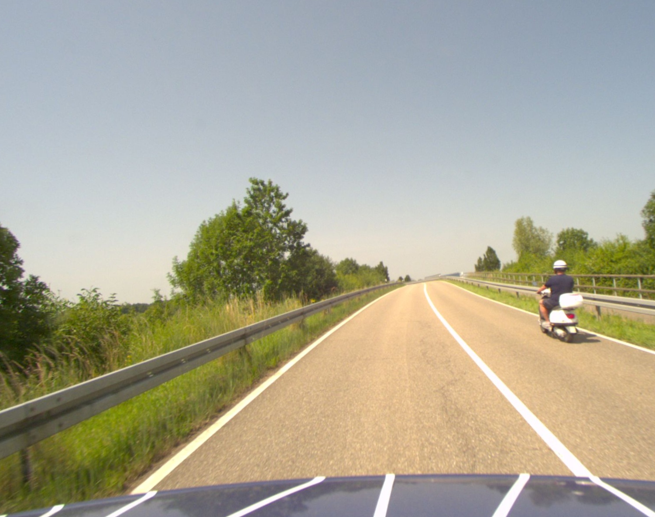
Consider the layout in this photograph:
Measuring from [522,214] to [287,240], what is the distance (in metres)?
40.6

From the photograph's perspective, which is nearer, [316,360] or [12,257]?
[316,360]

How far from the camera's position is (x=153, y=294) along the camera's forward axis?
1429cm

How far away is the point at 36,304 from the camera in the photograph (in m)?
8.92

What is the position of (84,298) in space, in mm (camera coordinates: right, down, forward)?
(-7931, 1392, 14788)

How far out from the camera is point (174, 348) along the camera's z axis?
7855 millimetres

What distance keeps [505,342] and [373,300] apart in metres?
15.8

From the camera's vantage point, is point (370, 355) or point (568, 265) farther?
point (568, 265)

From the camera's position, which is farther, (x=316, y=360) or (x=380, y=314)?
(x=380, y=314)

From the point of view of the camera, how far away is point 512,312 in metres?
13.6

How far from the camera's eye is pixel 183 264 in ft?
65.0

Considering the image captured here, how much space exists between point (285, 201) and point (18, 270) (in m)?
12.2

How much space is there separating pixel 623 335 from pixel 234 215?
16.4 m

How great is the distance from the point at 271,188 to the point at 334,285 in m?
11.8

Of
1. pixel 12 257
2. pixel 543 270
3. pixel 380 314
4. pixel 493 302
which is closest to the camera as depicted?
pixel 12 257

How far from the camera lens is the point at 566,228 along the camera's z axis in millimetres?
29659

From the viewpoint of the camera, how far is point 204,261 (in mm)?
20135

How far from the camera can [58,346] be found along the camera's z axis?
30.9 ft

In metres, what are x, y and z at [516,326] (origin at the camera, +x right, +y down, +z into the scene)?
(5.42, 1.93, 10.55)

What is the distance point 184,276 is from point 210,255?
1765 mm

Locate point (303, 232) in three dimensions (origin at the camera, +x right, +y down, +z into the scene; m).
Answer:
(-1.00, -1.26, 19.97)

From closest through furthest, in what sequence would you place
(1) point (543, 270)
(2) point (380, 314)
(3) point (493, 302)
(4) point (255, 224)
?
(2) point (380, 314) → (3) point (493, 302) → (4) point (255, 224) → (1) point (543, 270)

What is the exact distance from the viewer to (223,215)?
20971 millimetres
